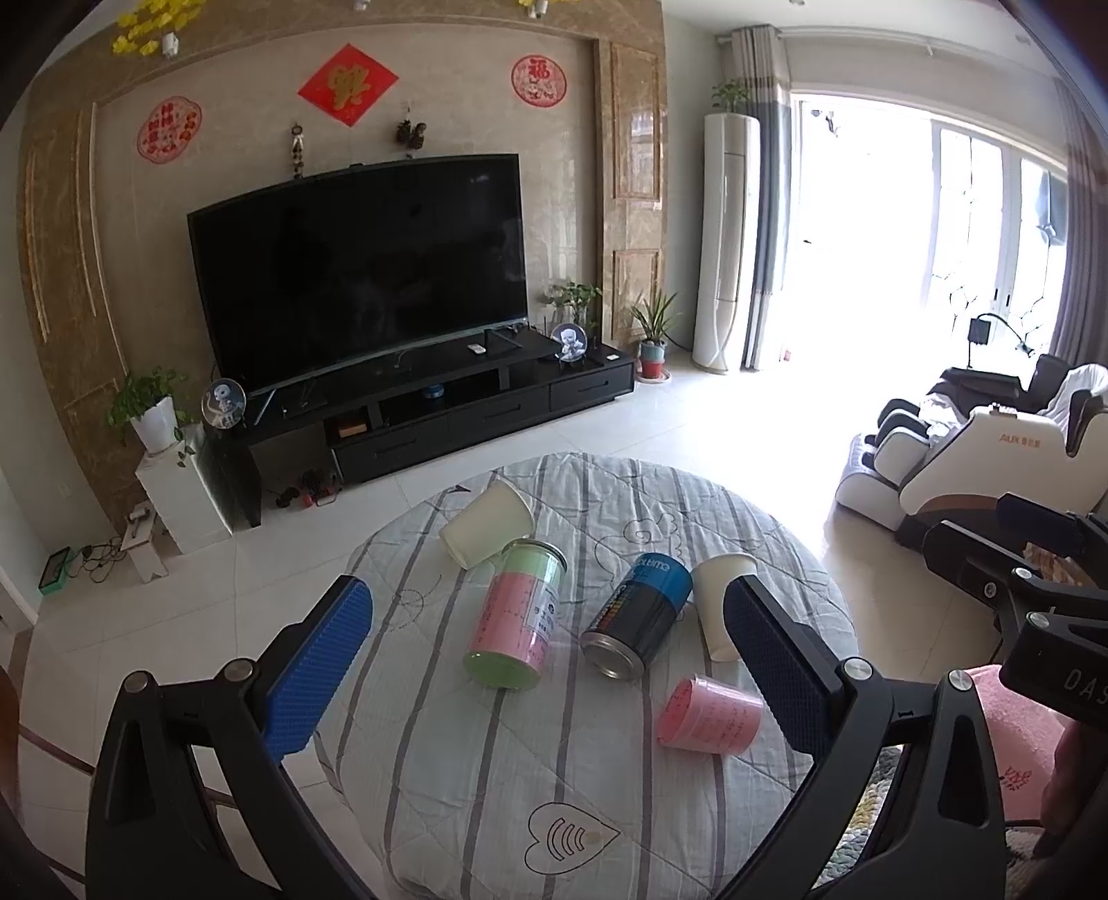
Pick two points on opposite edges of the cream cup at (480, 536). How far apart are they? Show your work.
Physical size: about 10.1 cm
Edges: (456, 561), (521, 496)
Size in pixels = sqrt((521 - 456)^2 + (561 - 496)^2) = 92 px
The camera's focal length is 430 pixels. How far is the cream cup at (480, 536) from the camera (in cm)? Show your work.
Distance from the camera = focal length * physical size / size in pixels = 430 * 10.1 / 92 = 47.2 cm
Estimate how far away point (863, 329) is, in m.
2.378
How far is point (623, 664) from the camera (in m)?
0.321
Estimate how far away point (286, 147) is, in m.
1.165
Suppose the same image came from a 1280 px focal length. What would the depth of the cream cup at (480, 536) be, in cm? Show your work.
Distance from the camera = focal length * physical size / size in pixels = 1280 * 10.1 / 92 = 140.5 cm
